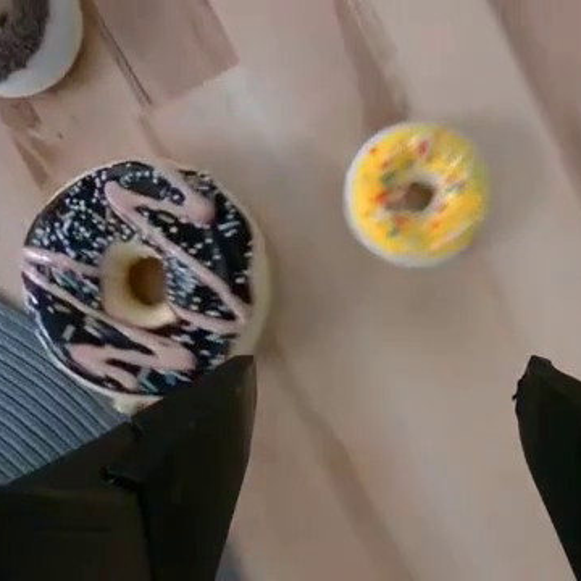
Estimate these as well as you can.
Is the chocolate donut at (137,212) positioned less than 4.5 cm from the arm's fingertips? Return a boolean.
False

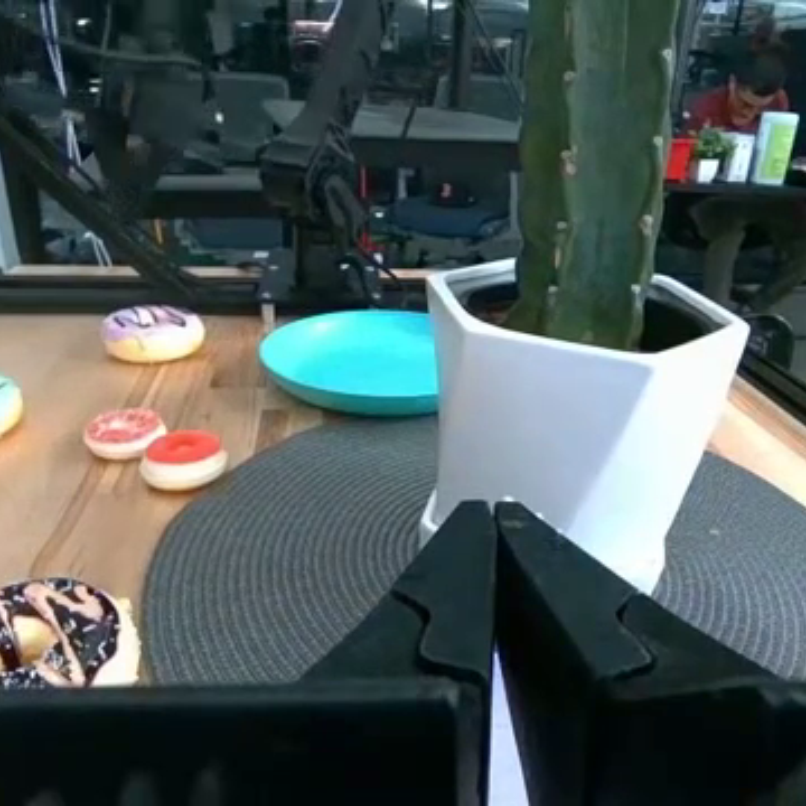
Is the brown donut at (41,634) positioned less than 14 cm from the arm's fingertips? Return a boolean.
False

